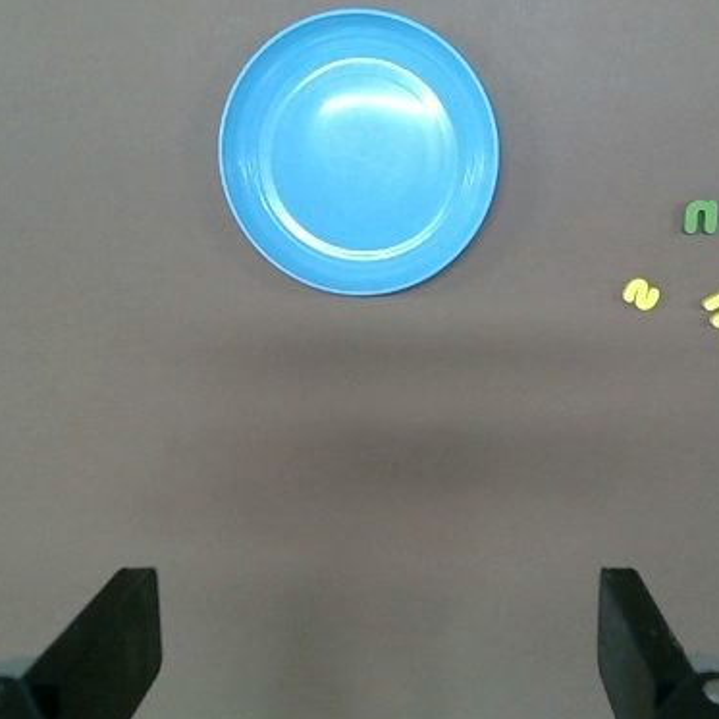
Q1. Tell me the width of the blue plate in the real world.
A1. around 197 millimetres

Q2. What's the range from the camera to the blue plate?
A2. around 539 millimetres

